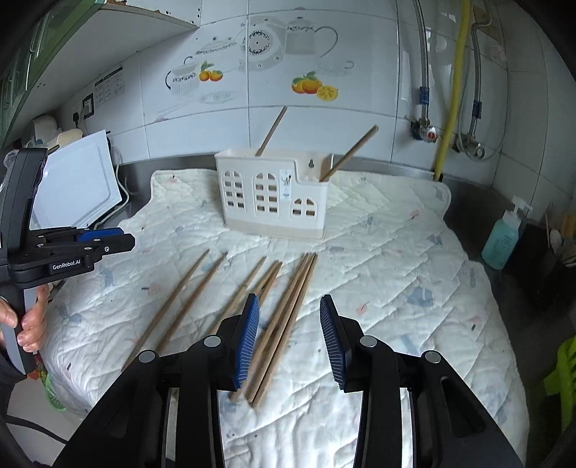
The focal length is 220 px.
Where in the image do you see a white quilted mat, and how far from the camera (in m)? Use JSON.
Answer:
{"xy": [396, 274], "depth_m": 0.311}

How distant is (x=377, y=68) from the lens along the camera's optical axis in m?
0.327

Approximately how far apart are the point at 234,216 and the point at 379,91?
40.7cm

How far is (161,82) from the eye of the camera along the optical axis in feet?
1.303

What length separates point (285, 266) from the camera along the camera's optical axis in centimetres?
33.2

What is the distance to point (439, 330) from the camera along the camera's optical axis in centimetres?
22.1

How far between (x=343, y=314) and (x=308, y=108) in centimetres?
41.3

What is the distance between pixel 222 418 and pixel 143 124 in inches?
27.74

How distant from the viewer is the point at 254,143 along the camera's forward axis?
482 mm

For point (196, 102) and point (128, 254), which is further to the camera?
point (196, 102)

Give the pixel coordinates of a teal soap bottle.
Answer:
[502,241]

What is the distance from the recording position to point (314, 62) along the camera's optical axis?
347mm

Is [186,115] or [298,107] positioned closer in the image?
[298,107]

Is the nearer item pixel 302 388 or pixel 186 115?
pixel 302 388

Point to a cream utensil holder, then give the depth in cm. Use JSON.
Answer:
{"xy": [274, 200], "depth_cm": 35.5}

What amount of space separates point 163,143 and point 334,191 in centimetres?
48.8

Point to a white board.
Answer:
(77,189)

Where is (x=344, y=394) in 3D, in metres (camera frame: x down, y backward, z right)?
(0.146, -0.175, 0.056)

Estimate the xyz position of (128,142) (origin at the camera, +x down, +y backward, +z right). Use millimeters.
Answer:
(-325, -514, -504)

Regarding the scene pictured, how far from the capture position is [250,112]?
43.9 centimetres

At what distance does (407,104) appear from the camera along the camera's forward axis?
1.177ft
